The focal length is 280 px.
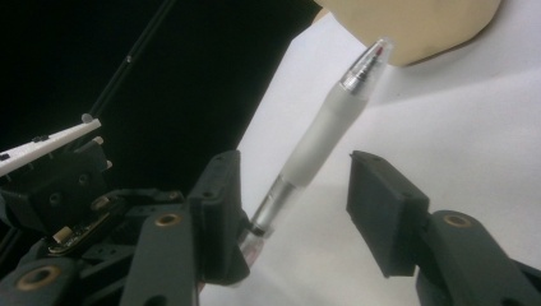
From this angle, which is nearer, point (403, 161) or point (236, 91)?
point (403, 161)

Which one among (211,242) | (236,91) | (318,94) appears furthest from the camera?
(236,91)

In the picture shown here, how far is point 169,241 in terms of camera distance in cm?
6.1

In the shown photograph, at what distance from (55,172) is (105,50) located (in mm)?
1186

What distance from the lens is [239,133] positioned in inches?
52.57

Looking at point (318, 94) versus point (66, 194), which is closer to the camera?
point (66, 194)

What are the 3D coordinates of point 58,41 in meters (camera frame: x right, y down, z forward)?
(-0.814, -0.429, 1.057)

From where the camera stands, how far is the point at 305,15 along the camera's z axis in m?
1.44

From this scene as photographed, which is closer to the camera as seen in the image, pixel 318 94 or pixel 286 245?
pixel 286 245

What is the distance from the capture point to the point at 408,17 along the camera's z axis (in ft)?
0.59

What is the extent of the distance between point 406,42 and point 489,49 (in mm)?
50

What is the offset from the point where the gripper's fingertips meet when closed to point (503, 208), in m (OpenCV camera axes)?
(0.095, 0.018, 0.010)

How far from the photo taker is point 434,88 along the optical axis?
0.629ft

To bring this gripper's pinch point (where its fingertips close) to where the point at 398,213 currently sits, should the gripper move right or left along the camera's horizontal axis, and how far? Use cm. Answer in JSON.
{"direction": "right", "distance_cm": 2.4}

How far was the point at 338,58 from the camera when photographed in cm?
35.6

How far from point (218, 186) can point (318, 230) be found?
0.523ft

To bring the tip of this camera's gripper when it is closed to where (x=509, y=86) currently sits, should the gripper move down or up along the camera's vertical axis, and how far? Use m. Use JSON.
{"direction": "up", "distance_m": 0.043}

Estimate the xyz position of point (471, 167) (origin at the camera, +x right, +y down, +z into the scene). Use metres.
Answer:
(0.105, 0.008, 0.143)

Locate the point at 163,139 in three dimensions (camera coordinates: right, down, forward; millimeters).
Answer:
(-458, -57, 1197)

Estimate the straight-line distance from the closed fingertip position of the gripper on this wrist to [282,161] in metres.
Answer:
0.23

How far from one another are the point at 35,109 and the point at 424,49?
4.242ft

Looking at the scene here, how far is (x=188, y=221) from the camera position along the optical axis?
0.224 feet

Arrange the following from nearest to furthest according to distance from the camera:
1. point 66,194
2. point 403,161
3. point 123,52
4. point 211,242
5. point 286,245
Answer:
point 211,242, point 66,194, point 403,161, point 286,245, point 123,52

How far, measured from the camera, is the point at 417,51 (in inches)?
8.03

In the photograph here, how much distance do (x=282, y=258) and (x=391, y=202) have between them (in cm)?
18.8

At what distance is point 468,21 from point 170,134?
46.40 inches

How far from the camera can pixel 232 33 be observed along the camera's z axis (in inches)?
52.00
